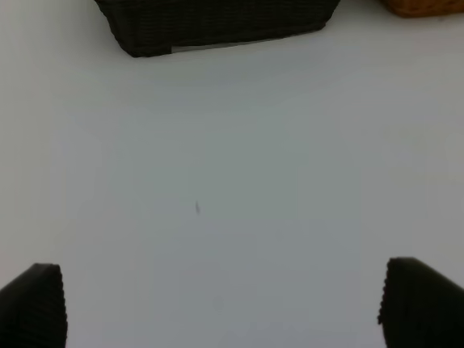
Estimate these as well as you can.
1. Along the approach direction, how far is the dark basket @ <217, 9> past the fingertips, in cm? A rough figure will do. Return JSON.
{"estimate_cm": 39}
